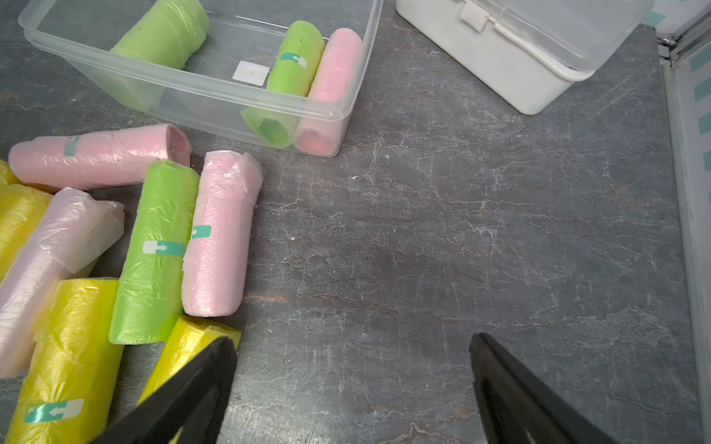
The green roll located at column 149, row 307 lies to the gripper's left.
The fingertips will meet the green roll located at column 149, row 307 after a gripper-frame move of 0.16 m to the left, 0.06 m down and 0.08 m forward.
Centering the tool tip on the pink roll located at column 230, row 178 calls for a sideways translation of 0.11 m to the left.
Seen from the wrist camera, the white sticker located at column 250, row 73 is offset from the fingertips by 0.13 m to the left.
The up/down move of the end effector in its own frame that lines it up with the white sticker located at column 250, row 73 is 0.10 m up.
